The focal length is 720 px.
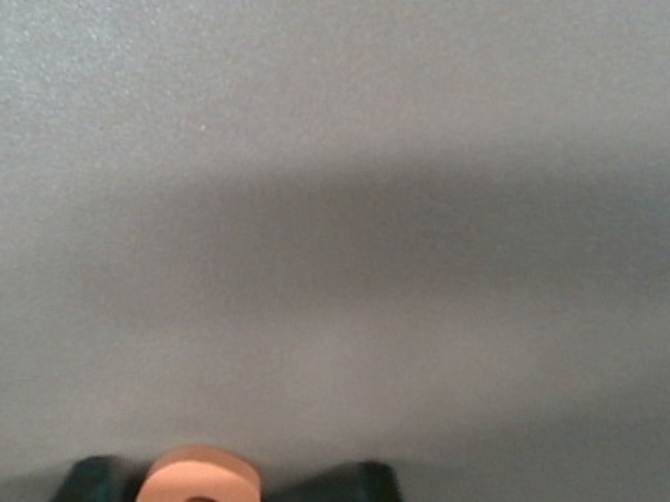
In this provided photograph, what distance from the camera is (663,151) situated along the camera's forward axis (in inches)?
5.84

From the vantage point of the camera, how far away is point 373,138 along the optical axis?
14.4 centimetres

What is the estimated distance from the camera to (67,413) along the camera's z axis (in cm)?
15.0

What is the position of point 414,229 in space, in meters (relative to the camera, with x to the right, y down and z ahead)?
(0.016, -0.004, 0.148)

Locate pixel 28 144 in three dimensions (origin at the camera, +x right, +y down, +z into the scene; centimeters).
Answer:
(-6.2, -2.2, 14.0)

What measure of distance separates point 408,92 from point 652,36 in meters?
0.049

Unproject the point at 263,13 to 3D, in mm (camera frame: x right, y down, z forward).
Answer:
(-14, -46, 139)

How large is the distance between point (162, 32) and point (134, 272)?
0.159ft

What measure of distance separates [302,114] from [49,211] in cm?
5.5

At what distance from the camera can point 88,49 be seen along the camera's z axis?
0.138 meters

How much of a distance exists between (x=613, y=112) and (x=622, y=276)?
1.32 inches

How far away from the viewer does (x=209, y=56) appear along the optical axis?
140mm

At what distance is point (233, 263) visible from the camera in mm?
147

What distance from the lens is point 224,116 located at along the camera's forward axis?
14.2 centimetres

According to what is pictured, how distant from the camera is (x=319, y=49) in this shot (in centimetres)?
14.1

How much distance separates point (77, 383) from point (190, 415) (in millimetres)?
25

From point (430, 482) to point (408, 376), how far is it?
2.4 centimetres

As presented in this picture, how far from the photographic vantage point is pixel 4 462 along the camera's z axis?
0.151 meters
